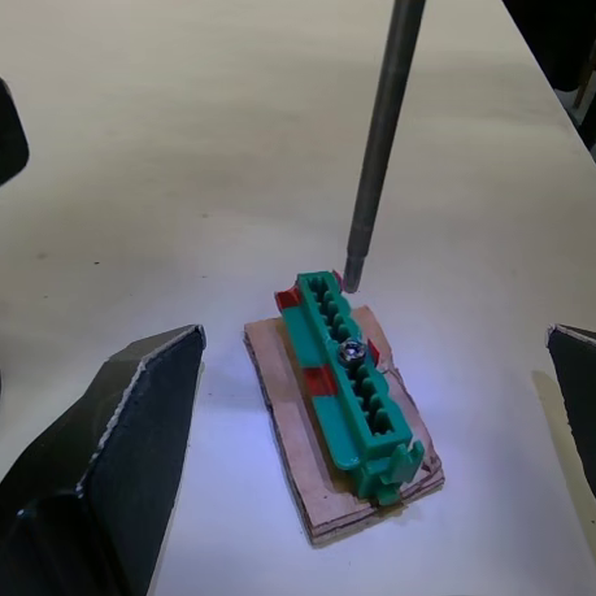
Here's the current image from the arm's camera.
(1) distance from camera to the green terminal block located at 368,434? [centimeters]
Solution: 8.7 cm
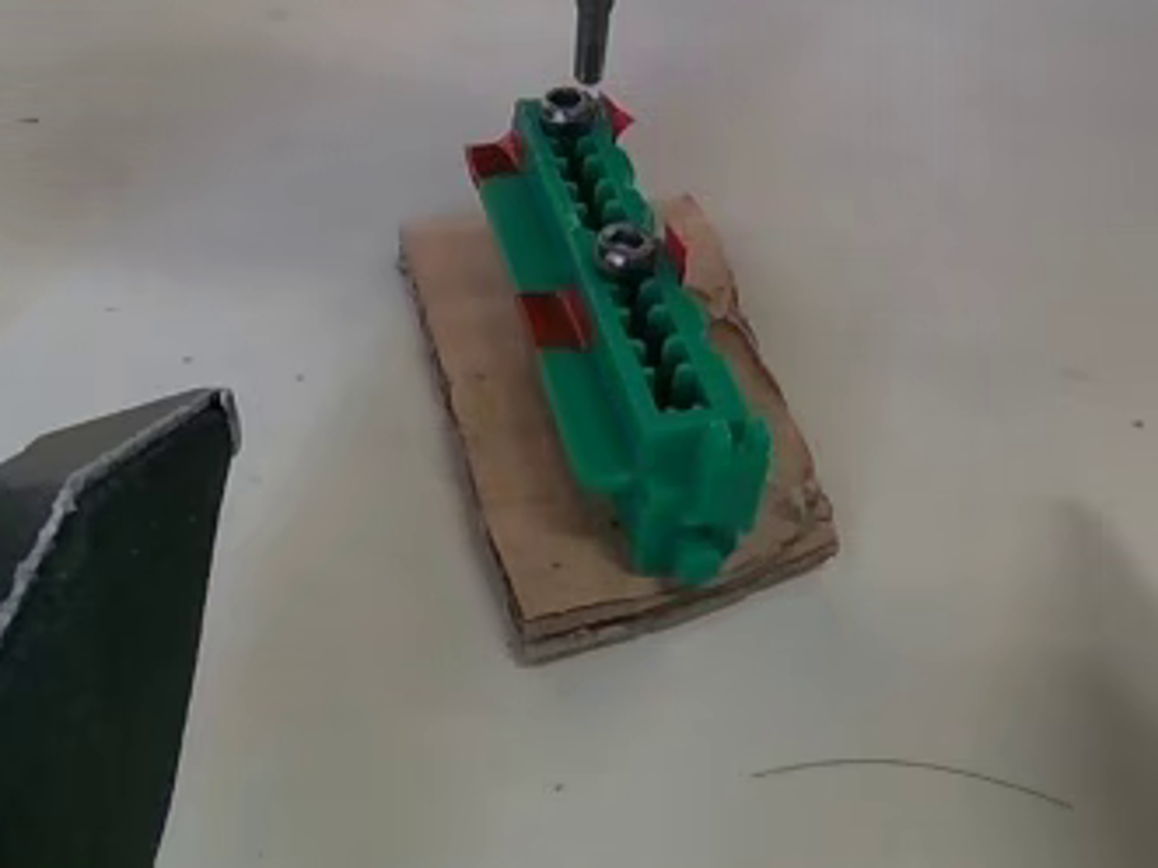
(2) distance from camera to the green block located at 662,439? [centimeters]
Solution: 10.0 cm
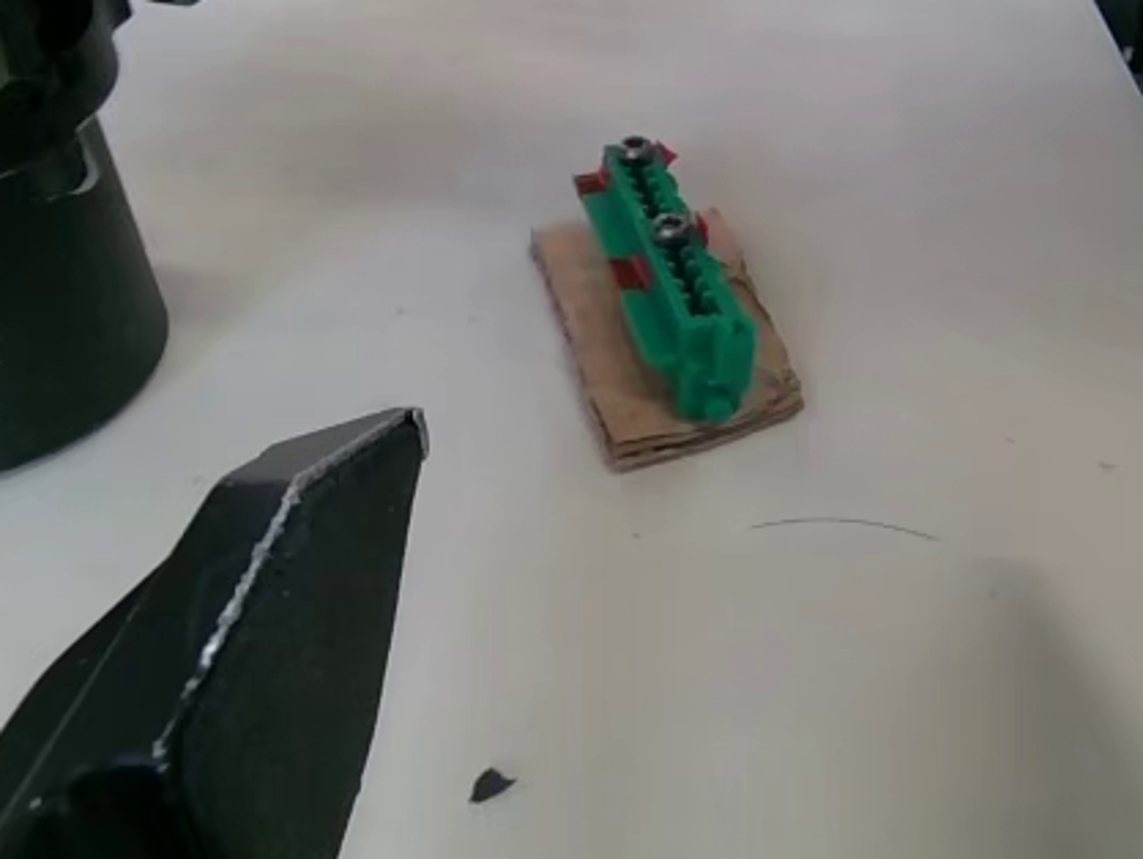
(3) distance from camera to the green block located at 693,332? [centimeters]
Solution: 13.3 cm
